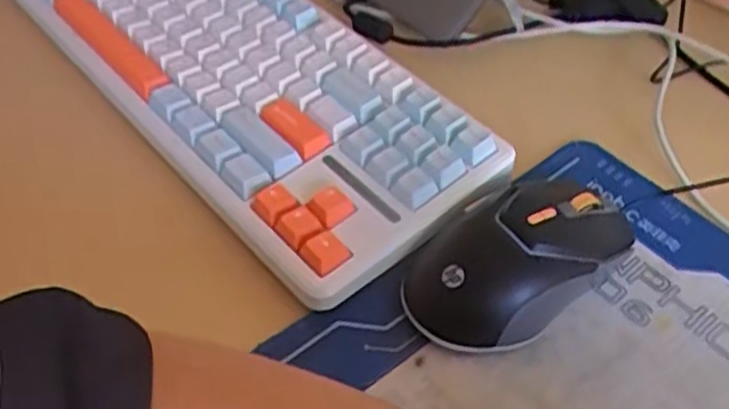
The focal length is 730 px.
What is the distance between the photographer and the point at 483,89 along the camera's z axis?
0.454 m

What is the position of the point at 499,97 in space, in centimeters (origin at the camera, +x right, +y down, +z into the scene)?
(8.4, -6.6, 45.2)

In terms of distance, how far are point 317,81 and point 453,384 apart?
0.618 feet

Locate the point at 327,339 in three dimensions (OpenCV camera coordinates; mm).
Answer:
(-17, 61, 332)

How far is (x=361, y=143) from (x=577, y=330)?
143 mm

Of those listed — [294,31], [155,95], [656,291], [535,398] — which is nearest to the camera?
[535,398]

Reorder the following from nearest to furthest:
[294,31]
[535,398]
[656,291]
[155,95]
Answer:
[535,398] → [656,291] → [155,95] → [294,31]

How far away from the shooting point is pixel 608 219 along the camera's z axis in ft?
1.156

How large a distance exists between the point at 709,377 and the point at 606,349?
0.148ft

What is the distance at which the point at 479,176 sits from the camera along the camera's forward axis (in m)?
0.372

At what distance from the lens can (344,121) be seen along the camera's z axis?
390mm

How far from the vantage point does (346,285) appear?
336mm

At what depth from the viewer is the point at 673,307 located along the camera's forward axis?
352 mm

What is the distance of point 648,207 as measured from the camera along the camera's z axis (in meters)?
0.398

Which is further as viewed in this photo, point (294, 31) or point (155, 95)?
point (294, 31)

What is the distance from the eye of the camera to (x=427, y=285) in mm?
334

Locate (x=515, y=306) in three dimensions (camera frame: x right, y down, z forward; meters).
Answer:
(0.067, 0.045, 0.326)

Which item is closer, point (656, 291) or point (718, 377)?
point (718, 377)

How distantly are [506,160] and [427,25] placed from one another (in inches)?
9.20

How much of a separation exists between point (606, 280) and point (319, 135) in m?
0.160

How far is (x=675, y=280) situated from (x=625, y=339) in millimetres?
52

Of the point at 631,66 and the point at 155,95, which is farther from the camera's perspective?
the point at 631,66

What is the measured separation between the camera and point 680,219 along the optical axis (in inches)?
15.61
